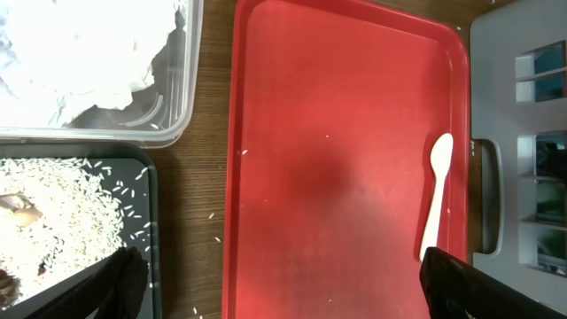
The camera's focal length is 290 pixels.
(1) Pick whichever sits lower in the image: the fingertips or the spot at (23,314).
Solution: The spot at (23,314)
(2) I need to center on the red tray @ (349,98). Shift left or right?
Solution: Right
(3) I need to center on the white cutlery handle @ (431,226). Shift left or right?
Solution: Right
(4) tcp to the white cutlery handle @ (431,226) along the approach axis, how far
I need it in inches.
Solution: 7.9 in
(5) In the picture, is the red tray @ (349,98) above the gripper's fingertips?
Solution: Yes
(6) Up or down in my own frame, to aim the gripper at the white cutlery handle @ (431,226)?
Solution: Down
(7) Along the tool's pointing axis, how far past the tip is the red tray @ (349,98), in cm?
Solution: 24.2 cm
